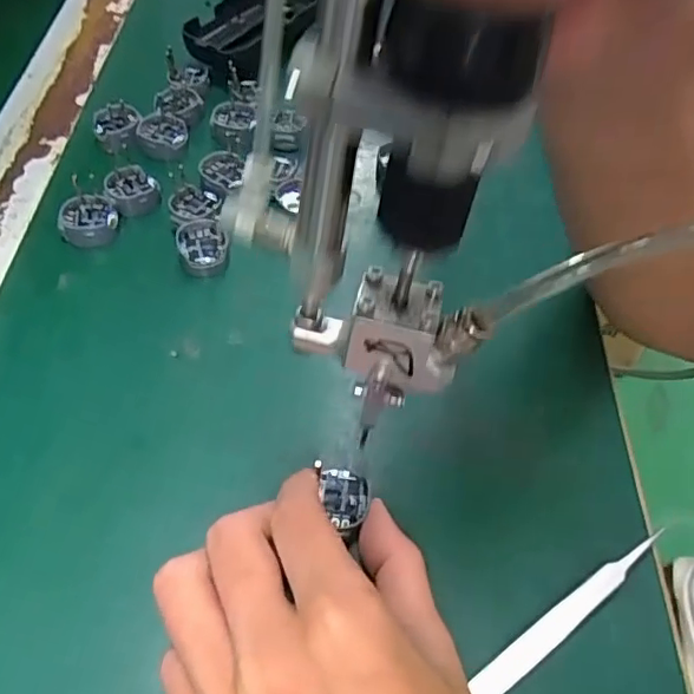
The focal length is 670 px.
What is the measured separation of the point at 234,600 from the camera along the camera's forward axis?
18.5 cm

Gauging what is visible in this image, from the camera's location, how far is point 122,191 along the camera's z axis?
0.358 m

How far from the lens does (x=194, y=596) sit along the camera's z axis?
0.194 meters

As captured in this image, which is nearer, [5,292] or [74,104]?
[5,292]

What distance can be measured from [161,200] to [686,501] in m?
1.009

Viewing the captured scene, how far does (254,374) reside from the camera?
0.971 ft

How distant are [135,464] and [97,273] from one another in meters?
0.111

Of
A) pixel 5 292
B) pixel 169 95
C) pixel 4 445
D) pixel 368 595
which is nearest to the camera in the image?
pixel 368 595

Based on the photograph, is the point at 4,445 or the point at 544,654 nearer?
the point at 544,654

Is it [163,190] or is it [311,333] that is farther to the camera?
[163,190]

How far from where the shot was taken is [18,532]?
10.14 inches

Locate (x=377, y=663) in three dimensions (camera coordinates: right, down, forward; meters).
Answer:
(0.008, 0.080, 0.168)

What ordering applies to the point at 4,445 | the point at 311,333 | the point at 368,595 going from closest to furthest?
1. the point at 368,595
2. the point at 311,333
3. the point at 4,445

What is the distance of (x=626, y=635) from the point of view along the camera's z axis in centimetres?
23.3

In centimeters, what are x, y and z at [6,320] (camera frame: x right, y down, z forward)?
(-16.1, -1.3, 31.4)

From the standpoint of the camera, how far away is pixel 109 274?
1.111ft

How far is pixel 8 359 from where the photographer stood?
301 mm

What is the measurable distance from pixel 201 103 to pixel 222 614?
0.321m

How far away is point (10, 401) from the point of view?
28.8 cm

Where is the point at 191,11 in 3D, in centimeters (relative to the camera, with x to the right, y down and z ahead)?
(-12.0, -26.1, 51.6)

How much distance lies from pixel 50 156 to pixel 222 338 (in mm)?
176

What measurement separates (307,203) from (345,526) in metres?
0.133

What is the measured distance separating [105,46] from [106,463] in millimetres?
325
